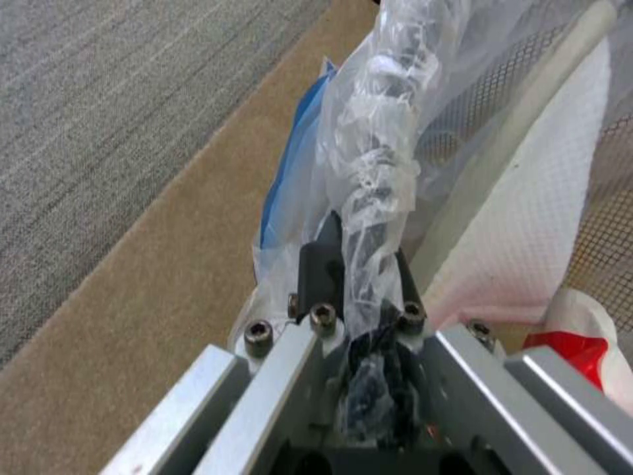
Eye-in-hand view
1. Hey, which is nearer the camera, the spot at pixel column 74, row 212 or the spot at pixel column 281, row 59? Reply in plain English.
The spot at pixel column 74, row 212 is closest.
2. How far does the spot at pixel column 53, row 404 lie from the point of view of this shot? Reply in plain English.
About 13.3 inches.
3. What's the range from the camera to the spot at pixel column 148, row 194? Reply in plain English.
I'd say 18.0 inches.
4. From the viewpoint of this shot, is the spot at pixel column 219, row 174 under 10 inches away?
No
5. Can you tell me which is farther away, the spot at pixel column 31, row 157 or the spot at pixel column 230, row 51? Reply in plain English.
I'd go with the spot at pixel column 230, row 51.
